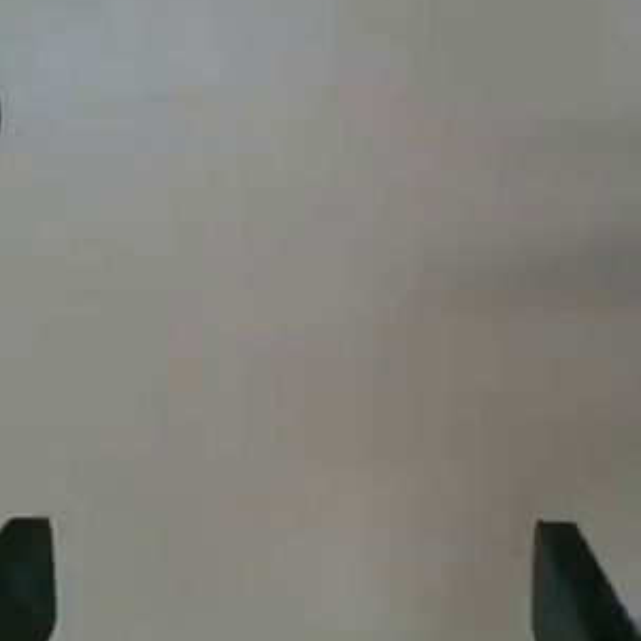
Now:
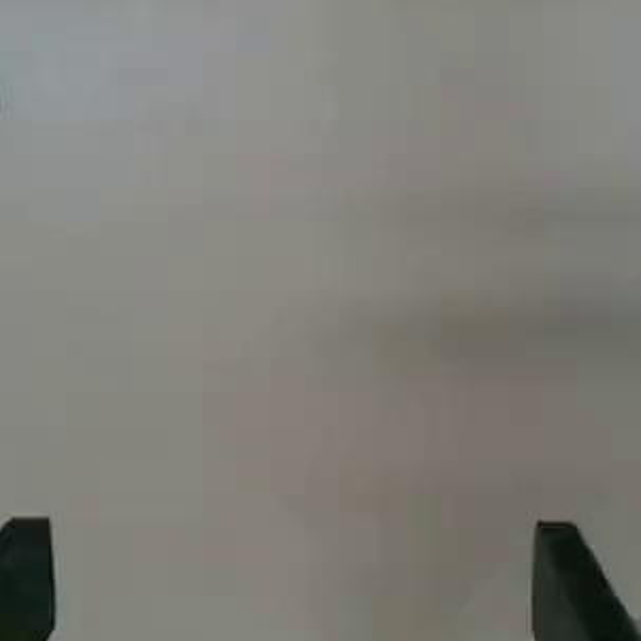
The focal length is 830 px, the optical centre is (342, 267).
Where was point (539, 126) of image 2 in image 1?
[551, 43]
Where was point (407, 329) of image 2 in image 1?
[440, 275]
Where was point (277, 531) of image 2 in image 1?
[336, 496]
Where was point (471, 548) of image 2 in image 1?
[538, 494]
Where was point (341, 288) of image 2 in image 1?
[365, 242]
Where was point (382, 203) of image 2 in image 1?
[395, 148]
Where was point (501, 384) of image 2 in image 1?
[547, 321]
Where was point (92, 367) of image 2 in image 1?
[129, 353]
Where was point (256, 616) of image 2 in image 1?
[327, 583]
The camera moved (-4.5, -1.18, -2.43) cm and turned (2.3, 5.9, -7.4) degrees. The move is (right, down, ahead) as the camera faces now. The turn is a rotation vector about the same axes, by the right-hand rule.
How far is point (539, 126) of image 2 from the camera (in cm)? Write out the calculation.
Match in image 1: (551, 43)
Lens distortion: small
With the camera's turn undone = (551, 43) rotated by (-2.3, -5.9, 7.4) degrees = (485, 105)
Parallax in x = 485 − 539 = -54 px
Pixels from centre = 485 − 342 = 143 px
Depth = (focal length × move right − pixels from centre × move ahead) / parallax = (830 × (-4.5) − 143 × (-2.43)) / (-54) = (-3735 − (-347.49)) / (-54) = -3387.51 / (-54) = 62.7 cm
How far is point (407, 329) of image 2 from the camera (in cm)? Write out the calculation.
Match in image 1: (440, 275)
Lens distortion: small
With the camera's turn undone = (440, 275) rotated by (-2.3, -5.9, 7.4) degrees = (350, 315)
Parallax in x = 350 − 407 = -57 px
Pixels from centre = 350 − 342 = 8 px
Depth = (focal length × move right − pixels from centre × move ahead) / parallax = (830 × (-4.5) − 8 × (-2.43)) / (-57) = (-3735 − (-19.44)) / (-57) = -3715.56 / (-57) = 65.2 cm
